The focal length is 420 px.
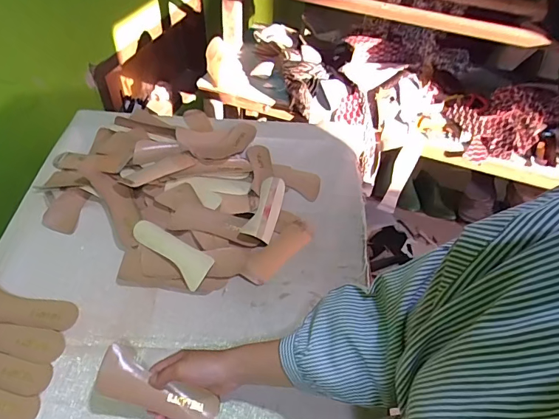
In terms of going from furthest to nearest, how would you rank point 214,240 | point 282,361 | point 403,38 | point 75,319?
point 403,38, point 214,240, point 75,319, point 282,361

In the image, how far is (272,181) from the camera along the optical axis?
774 millimetres

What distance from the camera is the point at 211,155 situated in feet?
2.611

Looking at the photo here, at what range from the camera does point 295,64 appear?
117.2 centimetres

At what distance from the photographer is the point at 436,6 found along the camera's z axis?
3.650 feet

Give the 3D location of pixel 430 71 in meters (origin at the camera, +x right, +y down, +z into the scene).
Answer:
(0.428, -0.394, 1.209)

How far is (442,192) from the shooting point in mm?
1331

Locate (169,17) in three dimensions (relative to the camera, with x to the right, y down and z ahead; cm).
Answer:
(-39.0, -68.2, 147.8)

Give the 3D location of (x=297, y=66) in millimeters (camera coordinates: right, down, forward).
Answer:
(48, -395, 1164)

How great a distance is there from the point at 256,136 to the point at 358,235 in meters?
0.300

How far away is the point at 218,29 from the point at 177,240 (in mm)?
866

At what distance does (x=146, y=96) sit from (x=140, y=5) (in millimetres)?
378

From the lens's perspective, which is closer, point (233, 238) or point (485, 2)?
point (233, 238)

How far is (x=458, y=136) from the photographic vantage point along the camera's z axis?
1059mm

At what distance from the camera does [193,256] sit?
0.655 metres

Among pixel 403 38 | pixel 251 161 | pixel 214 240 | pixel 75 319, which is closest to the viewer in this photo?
pixel 75 319

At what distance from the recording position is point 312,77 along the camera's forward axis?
111.7 centimetres

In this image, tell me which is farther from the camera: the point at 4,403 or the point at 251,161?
the point at 251,161

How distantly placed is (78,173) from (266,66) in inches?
24.88

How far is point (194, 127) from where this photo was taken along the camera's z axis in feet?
2.733

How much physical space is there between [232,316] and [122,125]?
44.7 cm

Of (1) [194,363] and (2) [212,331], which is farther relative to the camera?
(2) [212,331]

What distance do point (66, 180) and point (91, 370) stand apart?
35.8 cm
